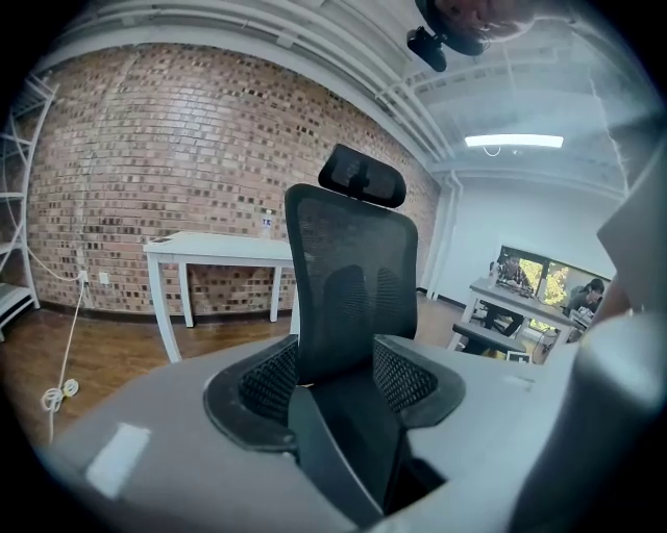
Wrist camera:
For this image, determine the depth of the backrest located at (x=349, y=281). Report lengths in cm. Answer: About 42.6 centimeters
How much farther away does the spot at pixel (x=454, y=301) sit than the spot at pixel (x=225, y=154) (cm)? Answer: About 160.7 centimeters
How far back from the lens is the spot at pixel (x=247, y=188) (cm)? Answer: About 102.8 centimeters
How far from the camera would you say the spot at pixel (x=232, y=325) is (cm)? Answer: About 115.3 centimeters
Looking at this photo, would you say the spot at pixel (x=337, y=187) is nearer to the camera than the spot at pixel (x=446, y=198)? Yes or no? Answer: Yes
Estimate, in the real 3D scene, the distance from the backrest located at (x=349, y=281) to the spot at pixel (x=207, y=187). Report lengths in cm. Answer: About 117.9 centimeters
